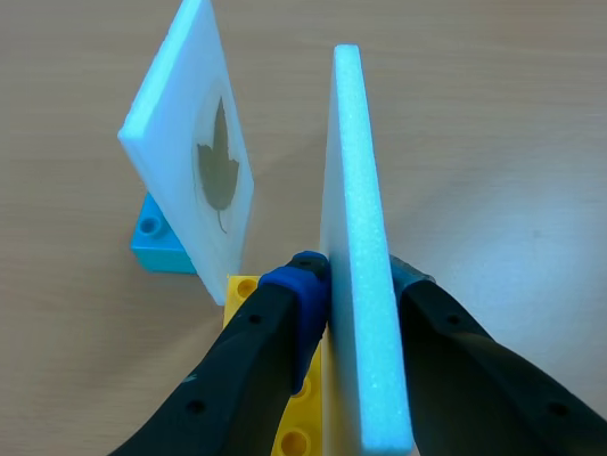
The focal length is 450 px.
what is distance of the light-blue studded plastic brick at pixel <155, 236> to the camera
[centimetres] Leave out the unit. 16.4
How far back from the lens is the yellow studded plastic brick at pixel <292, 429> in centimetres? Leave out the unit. 14.2
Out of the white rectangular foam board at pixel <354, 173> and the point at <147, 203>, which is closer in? white rectangular foam board at pixel <354, 173>
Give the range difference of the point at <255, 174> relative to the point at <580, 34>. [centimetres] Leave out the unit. -5.2
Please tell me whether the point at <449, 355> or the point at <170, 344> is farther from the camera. point at <170, 344>
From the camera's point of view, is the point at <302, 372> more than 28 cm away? nope
